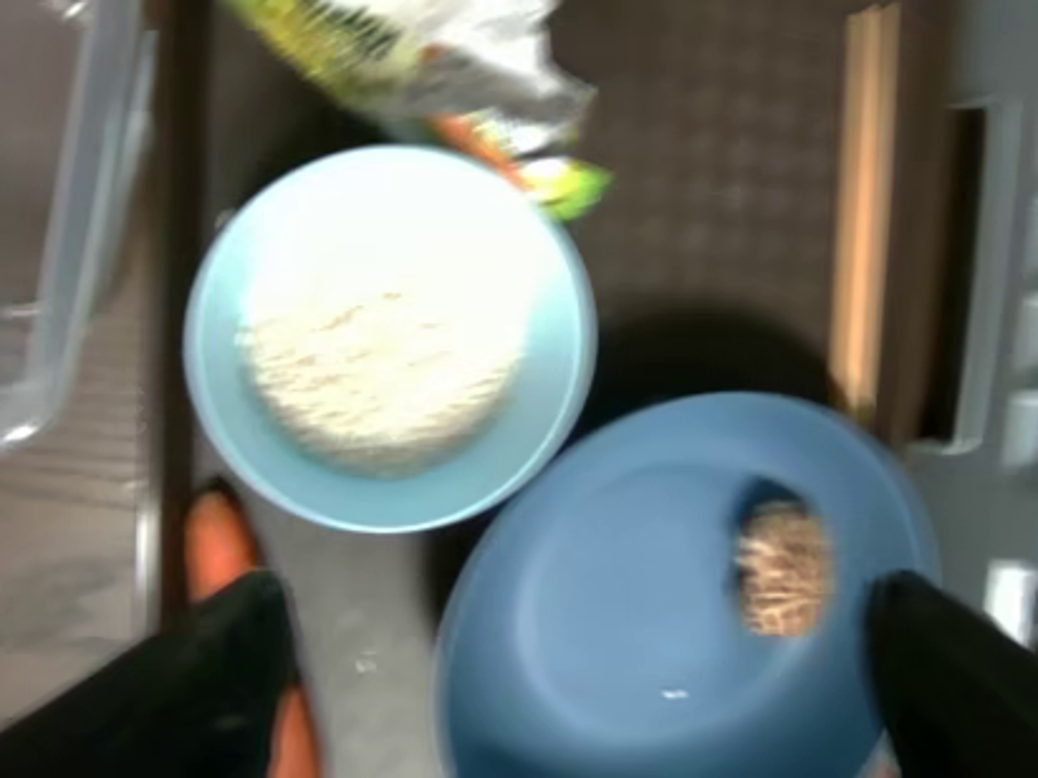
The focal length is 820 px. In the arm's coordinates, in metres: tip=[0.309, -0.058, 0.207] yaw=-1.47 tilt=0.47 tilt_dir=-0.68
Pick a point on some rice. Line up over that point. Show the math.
Rice: pixel (385, 327)
Going straight down, the gripper lands at: (385, 353)
Error right in the picture ≈ 0.000 m
Error up in the picture ≈ 0.009 m
Picture right, in the arm's axes = (cos(yaw), sin(yaw)) = (cos(-1.47), sin(-1.47)) = (0.101, -0.995)
Picture up, in the arm's axes = (-sin(yaw), cos(yaw)) = (0.995, 0.101)
Move = error right · picture right + error up · picture up = 0.000 · (0.101, -0.995) + 0.009 · (0.995, 0.101) = (0.009, 0.001) m
Target = tip + move = (0.309, -0.058) + (0.009, 0.001) = (0.318, -0.057) m
Length of the move = √(0.009² + 0.001²) = 0.009 m
Lined up to begin with (within 0.02 m)? 0.009 < 0.02, so yes
